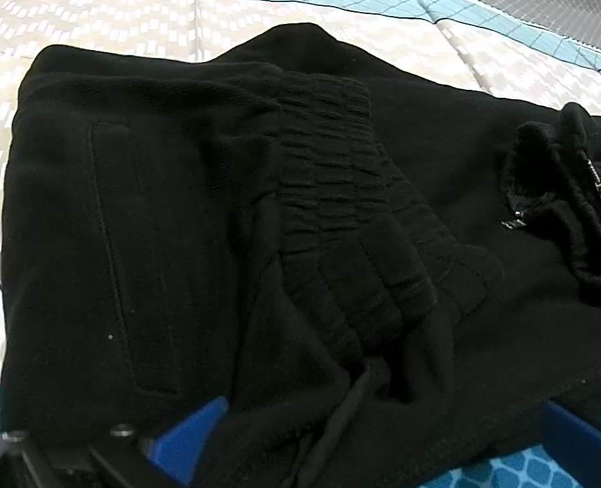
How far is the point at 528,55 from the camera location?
42.9cm

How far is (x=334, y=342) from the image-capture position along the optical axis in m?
0.164

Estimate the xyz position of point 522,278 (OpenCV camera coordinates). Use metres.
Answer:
(0.103, 0.015, 0.213)

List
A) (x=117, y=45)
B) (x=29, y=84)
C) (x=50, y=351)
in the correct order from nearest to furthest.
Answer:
(x=50, y=351) → (x=29, y=84) → (x=117, y=45)

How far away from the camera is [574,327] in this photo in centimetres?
20.2

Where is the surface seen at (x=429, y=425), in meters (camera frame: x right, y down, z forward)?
(0.042, 0.061, 0.154)

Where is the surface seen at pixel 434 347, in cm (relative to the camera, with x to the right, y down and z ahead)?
(4.7, 3.6, 16.7)

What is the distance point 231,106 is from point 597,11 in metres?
0.723

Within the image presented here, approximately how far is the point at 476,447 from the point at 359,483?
4.7 cm

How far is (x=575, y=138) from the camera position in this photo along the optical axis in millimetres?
241

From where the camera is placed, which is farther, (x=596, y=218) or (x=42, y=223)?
(x=596, y=218)

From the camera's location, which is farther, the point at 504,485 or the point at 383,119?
the point at 383,119

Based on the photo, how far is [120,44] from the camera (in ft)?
0.939

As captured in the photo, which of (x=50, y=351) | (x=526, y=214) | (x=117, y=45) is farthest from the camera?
(x=117, y=45)

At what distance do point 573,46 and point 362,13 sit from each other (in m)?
0.304

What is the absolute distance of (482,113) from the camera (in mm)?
289

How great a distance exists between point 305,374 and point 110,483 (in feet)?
0.279

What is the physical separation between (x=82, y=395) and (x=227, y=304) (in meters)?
0.061

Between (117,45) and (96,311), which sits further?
(117,45)

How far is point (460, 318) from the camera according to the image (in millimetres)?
189

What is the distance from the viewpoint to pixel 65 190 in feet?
0.555

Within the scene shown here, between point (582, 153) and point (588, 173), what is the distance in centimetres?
1.2

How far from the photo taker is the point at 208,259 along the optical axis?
18.0 centimetres
